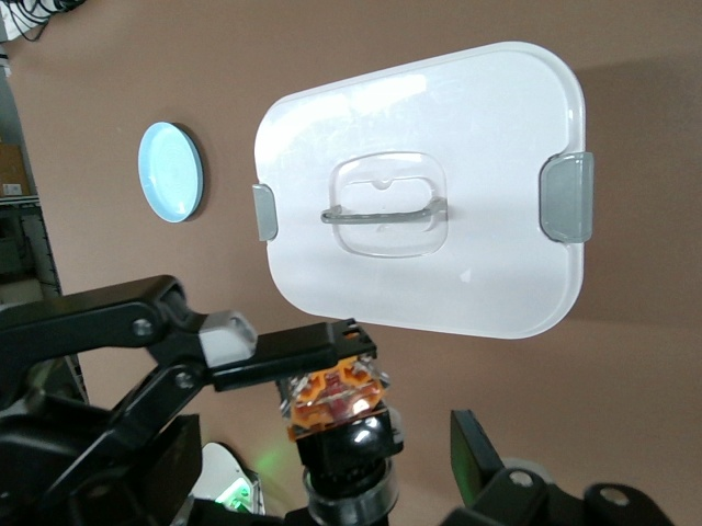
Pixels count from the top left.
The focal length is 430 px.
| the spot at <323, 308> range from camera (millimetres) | 455 |
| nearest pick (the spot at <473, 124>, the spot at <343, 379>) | spot at <343, 379> |
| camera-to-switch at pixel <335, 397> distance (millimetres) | 158 |
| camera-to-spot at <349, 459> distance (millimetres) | 163 |
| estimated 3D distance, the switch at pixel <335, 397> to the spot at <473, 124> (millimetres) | 254 |
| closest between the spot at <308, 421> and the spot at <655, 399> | spot at <308, 421> |
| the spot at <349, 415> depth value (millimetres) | 159 |
